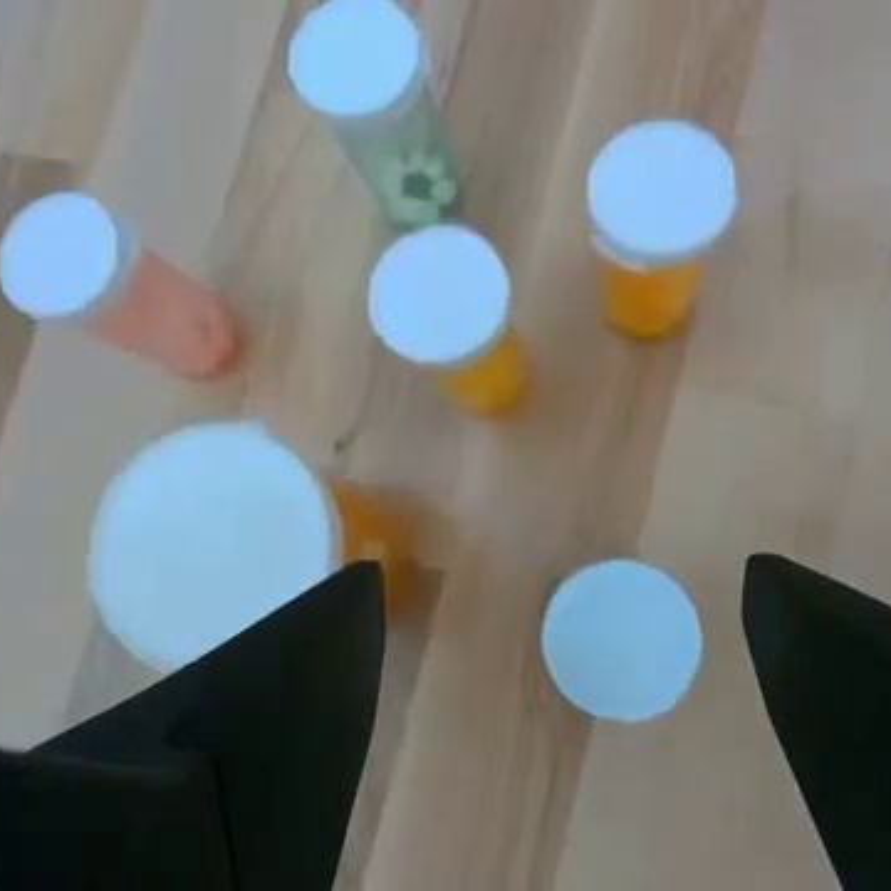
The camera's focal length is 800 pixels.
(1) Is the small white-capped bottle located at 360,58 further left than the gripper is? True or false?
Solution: true
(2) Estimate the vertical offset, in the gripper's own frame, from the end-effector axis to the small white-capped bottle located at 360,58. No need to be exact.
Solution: up: 7 cm
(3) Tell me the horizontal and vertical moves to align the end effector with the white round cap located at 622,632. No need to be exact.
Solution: right: 1 cm and down: 2 cm
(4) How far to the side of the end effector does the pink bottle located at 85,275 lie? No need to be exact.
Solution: left: 9 cm
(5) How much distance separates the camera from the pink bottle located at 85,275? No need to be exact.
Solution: 16 cm
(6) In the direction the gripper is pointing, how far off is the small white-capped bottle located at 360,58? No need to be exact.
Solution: 7 cm
